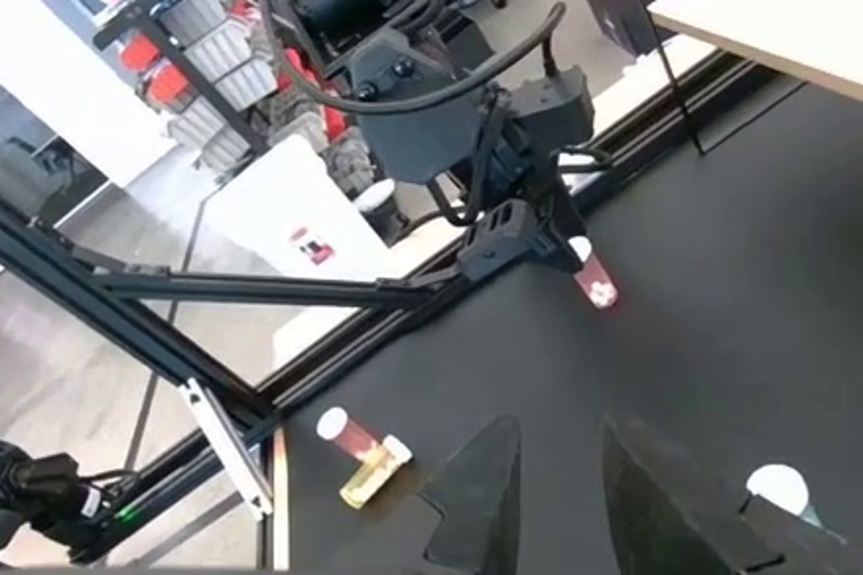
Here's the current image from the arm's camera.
- Where's the white cap at column 777, row 481 relative to the claw, left or right?
= right
- Teleop check — nudging the hand 10 centimetres forward, would it still be short of the white cap at column 777, row 481? Yes or no?
= yes
- Relative to the claw's center line in the wrist camera, how far up or down is the white cap at column 777, row 481 in cm?
= down by 11.5
